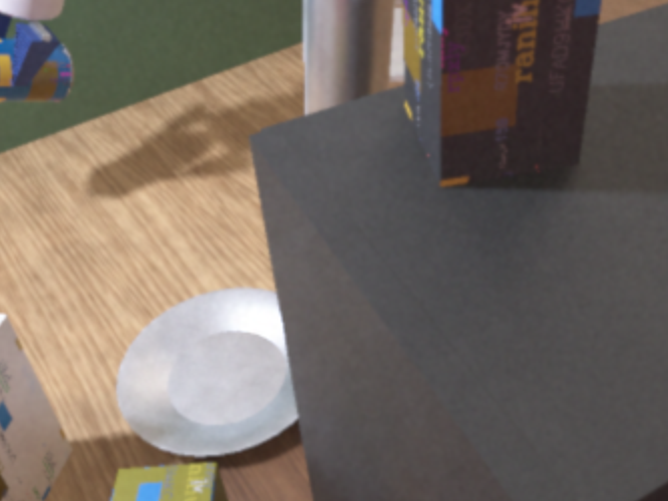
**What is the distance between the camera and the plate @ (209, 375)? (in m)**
0.763

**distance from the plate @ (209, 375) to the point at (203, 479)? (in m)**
0.223

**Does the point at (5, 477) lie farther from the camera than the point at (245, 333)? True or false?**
false

